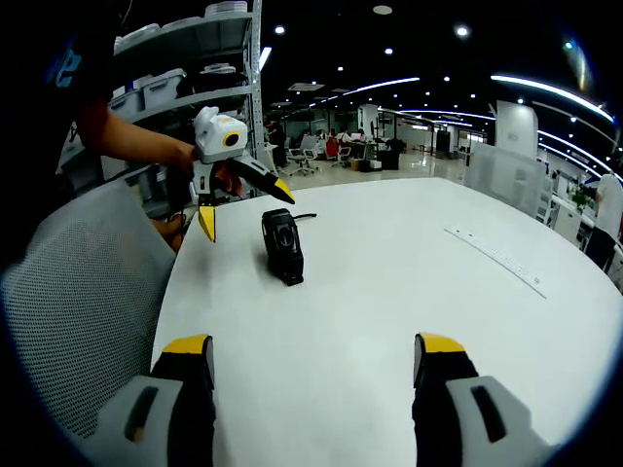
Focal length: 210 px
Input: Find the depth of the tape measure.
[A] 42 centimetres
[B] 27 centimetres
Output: [B]
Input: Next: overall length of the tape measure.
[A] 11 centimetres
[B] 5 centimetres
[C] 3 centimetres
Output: [A]
